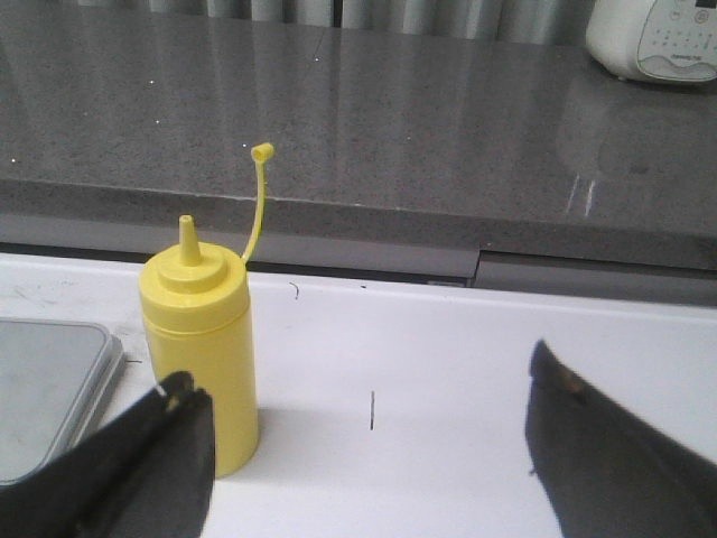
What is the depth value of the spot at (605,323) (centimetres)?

55.2

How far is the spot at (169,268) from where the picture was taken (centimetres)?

30.7

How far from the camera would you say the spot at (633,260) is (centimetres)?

54.2

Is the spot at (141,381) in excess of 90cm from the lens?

no

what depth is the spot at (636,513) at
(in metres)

0.073

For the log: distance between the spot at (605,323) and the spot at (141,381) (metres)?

0.436

